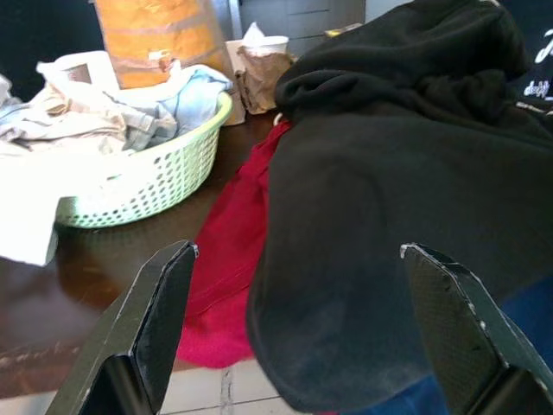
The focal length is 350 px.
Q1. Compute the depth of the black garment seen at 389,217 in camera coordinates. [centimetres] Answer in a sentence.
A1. The black garment seen at 389,217 sits about 18.3 centimetres away.

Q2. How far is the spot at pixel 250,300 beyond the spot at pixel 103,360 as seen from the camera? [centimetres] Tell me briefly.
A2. About 13.5 centimetres further away.

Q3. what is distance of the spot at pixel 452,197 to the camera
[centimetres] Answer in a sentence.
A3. It's roughly 18.4 centimetres from the lens.

